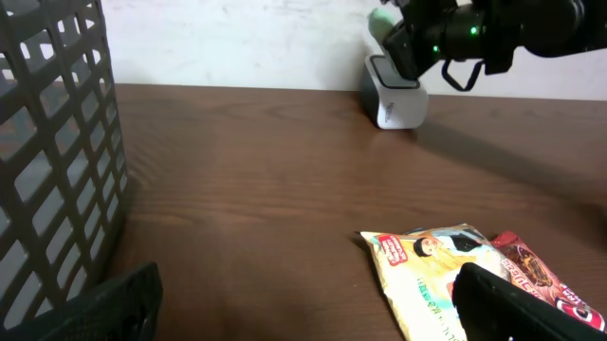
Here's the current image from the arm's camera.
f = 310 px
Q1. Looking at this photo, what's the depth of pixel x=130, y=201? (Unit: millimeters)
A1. 329 millimeters

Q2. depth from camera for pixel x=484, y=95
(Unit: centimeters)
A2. 67.2 centimeters

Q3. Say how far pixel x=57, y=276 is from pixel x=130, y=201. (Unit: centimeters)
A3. 16.2 centimeters

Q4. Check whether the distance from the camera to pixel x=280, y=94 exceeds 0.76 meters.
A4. No

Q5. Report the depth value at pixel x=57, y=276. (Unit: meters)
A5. 0.176 meters

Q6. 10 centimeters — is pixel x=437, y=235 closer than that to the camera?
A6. No

